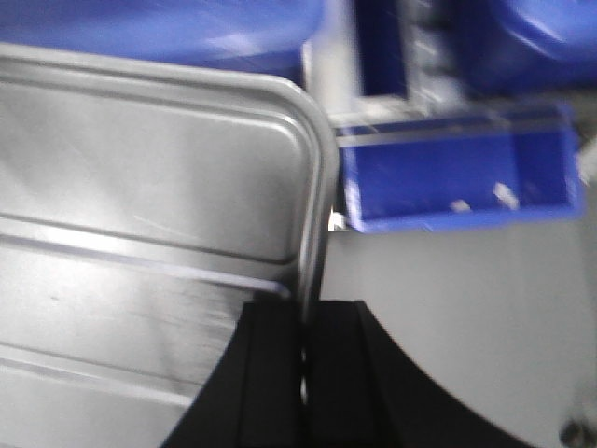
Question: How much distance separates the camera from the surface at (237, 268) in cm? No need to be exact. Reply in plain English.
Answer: Looking through the camera, the surface at (237, 268) is about 13cm away.

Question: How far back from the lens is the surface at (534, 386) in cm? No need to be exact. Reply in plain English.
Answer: The surface at (534, 386) appears at a camera distance of 102cm.

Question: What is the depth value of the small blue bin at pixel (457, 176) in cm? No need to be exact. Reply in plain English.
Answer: Seen from the camera, the small blue bin at pixel (457, 176) lies at a depth of 94cm.

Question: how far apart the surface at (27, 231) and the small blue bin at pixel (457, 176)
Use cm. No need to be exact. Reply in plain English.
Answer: The Euclidean distance from the surface at (27, 231) to the small blue bin at pixel (457, 176) measures 90cm.

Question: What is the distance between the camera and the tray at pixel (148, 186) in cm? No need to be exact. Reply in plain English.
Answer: The tray at pixel (148, 186) sits 13cm from the camera.

